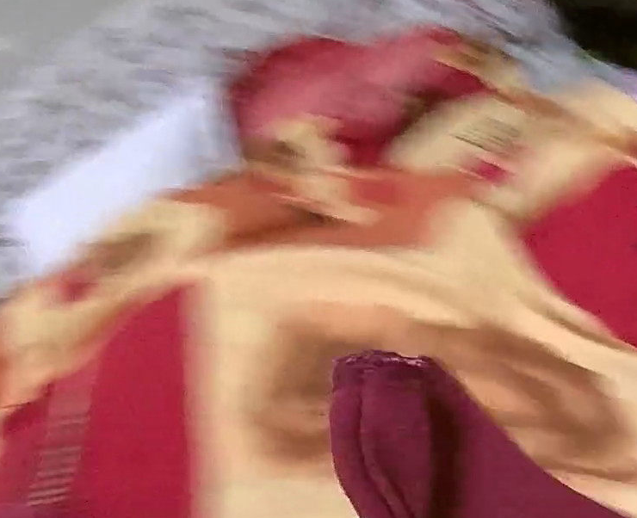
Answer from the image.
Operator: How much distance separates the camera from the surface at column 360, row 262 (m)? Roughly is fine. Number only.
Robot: 0.35
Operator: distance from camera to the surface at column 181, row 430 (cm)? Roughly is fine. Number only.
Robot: 29
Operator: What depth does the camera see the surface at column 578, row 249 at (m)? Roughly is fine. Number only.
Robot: 0.30
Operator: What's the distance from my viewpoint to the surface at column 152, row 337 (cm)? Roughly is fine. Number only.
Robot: 36
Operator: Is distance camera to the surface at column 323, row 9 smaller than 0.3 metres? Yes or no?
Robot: No
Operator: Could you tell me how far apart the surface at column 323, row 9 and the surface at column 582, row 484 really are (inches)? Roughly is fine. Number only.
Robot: 31
